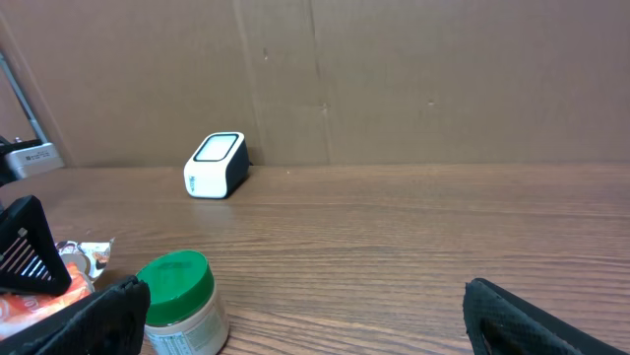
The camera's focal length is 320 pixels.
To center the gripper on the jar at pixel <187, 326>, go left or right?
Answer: left
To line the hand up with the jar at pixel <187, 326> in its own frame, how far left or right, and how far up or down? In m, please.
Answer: left by 0.103, down by 0.149
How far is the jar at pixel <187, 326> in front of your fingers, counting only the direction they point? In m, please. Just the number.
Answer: 0.113
